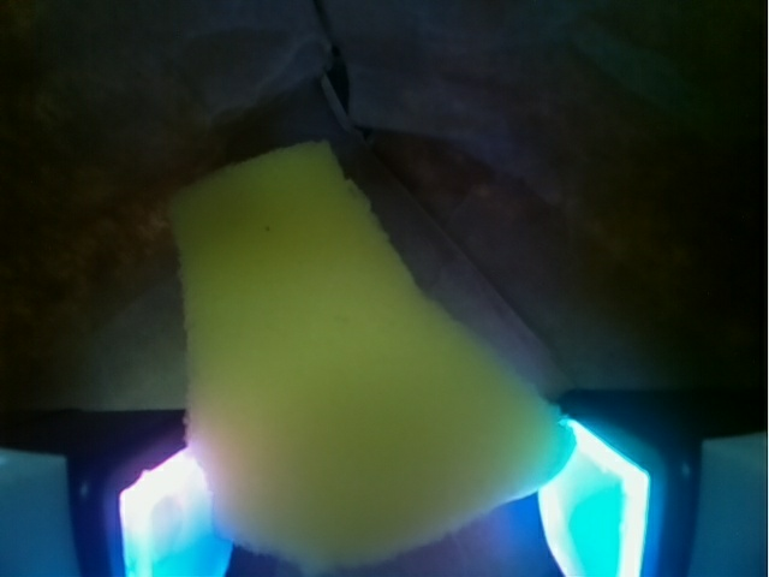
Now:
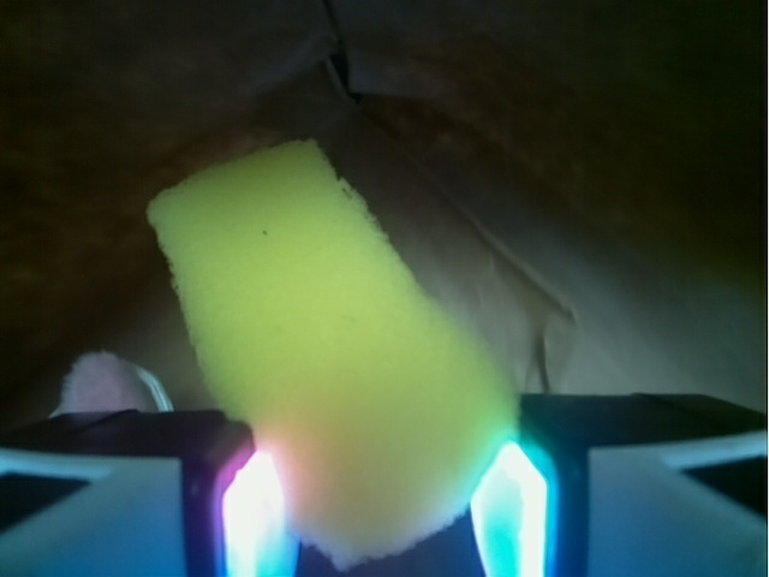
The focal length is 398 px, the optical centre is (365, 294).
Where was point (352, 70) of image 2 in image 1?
[355, 93]
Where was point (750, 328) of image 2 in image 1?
out of view
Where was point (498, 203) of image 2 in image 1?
[554, 293]
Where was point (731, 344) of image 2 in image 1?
out of view
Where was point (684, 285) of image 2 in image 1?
out of view
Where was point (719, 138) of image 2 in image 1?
out of view
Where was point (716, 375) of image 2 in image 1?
out of view
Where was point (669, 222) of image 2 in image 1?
out of view
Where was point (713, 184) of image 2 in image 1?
out of view
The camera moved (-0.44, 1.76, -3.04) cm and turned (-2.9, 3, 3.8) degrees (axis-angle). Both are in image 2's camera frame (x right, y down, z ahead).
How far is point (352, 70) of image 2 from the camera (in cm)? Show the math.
Same point in image 1: (355, 93)
Lens distortion: small
With the camera's turn undone = (355, 93) rotated by (2.9, -3, -3.8) degrees = (319, 68)
Shift in x = 319 - 352 = -33 px
Pixels from centre = 319 - 365 = -46 px
Depth = (focal length * move right - pixels from centre * move ahead) / shift = (398 * (-0.44) - (-46) * (-3.04)) / (-33) = (-175.12 - 139.84) / (-33) = -314.96 / (-33) = 9.5 cm
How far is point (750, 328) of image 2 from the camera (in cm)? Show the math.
Same point in image 1: out of view, so can't triangulate
Depth ~ 7.8 cm
